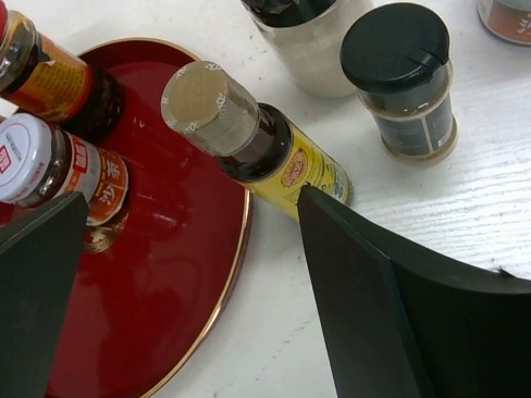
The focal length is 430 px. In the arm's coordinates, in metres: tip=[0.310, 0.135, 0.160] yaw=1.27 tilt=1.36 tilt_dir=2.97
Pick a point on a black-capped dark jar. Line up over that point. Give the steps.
Black-capped dark jar: pixel (395, 51)
Spot straight below the gripper: (319, 261)
Error right in the image ≈ 0.072 m
Error up in the image ≈ 0.058 m
Image right, in the arm's axes = (cos(yaw), sin(yaw)) = (cos(1.27), sin(1.27)) = (0.296, 0.955)
Image up, in the arm's axes = (-sin(yaw), cos(yaw)) = (-0.955, 0.296)
Move = error right · image right + error up · image up = 0.072 · (0.296, 0.955) + 0.058 · (-0.955, 0.296) = (-0.034, 0.086) m
Target = tip + move = (0.310, 0.135) + (-0.034, 0.086) = (0.276, 0.221) m
Distance to move = √((-0.034)² + 0.086²) = 0.092 m
Lined up already (within 0.02 m)? 0.092 ≥ 0.02, so no
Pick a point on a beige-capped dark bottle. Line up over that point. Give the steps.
Beige-capped dark bottle: pixel (260, 149)
Spot straight below the gripper: (319, 261)
Error right in the image ≈ 0.016 m, ignoring height (the point only appears left of the landing spot because of the viewpoint)
Error up in the image ≈ 0.025 m
Image right, in the arm's axes = (cos(yaw), sin(yaw)) = (cos(1.27), sin(1.27)) = (0.296, 0.955)
Image up, in the arm's axes = (-sin(yaw), cos(yaw)) = (-0.955, 0.296)
Move = error right · image right + error up · image up = 0.016 · (0.296, 0.955) + 0.025 · (-0.955, 0.296) = (-0.019, 0.023) m
Target = tip + move = (0.310, 0.135) + (-0.019, 0.023) = (0.291, 0.158) m
Distance to move = √((-0.019)² + 0.023²) = 0.030 m
Lined up already (within 0.02 m)? 0.030 ≥ 0.02, so no
